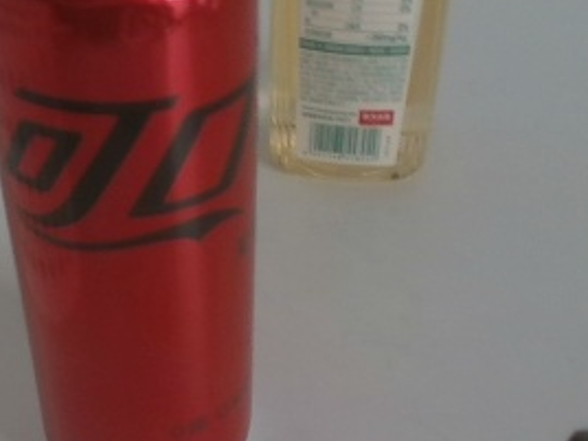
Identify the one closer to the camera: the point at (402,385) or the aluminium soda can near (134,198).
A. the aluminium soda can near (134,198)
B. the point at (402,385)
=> A
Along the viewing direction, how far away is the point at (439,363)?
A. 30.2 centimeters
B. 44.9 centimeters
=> A
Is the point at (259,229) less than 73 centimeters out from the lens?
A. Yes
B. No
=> A
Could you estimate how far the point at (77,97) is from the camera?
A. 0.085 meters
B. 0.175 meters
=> B
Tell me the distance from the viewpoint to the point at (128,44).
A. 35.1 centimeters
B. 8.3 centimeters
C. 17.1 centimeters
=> C
